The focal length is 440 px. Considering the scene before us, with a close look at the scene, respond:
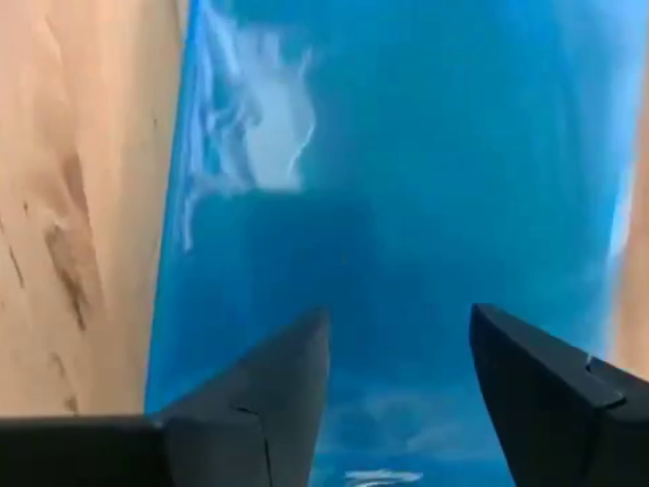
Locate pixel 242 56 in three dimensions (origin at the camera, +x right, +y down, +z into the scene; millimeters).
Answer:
(-25, -57, 136)

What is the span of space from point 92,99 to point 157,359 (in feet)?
0.271

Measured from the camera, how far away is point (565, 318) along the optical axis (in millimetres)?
141

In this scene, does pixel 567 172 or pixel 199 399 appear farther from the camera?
pixel 567 172

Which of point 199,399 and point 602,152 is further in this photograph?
point 602,152

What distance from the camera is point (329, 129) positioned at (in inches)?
5.42

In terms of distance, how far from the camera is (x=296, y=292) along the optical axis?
140mm

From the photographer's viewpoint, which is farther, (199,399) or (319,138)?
(319,138)

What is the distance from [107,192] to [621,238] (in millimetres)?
170

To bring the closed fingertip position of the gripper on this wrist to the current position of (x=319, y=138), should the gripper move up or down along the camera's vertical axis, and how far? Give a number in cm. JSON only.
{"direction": "up", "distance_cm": 5.1}

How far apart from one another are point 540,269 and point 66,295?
0.151 metres

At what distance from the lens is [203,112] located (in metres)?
0.137

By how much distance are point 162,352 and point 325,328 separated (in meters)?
0.068

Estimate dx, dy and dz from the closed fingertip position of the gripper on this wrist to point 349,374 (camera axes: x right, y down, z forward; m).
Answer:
(-0.011, 0.023, 0.033)

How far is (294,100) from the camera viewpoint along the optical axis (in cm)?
13.7

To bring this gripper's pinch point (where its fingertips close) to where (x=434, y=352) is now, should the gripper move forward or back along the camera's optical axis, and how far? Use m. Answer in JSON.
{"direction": "forward", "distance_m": 0.033}

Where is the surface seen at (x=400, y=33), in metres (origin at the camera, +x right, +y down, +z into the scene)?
(0.024, -0.066, 0.136)

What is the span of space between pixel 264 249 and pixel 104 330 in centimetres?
5.7

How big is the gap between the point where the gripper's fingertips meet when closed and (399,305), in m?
0.033

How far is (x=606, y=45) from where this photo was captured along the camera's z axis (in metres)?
0.137

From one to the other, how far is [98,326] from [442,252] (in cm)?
11.2

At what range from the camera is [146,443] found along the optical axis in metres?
0.037

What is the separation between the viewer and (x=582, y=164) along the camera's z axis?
13.9 centimetres

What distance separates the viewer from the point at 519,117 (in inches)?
5.42

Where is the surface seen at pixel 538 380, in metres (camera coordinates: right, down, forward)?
(0.035, 0.023, 0.069)
